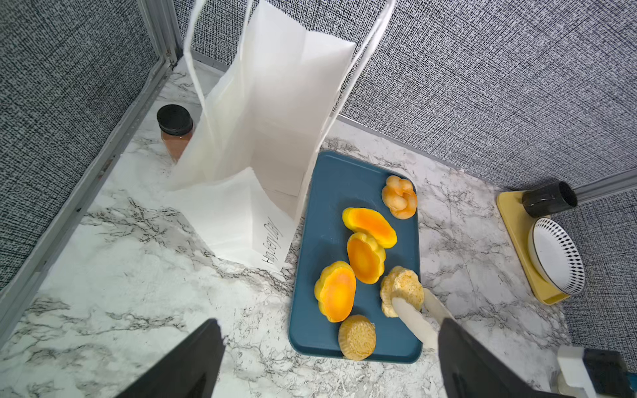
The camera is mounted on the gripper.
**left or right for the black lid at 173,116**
left

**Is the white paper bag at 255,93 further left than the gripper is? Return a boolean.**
true

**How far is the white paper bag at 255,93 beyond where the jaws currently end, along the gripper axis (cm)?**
about 25.3 cm

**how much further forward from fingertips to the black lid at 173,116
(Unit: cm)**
about 27.8 cm

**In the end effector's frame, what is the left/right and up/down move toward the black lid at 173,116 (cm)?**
21.8 cm left, 4.6 cm up

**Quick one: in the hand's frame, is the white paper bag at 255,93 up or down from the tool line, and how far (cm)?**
7.6 cm up

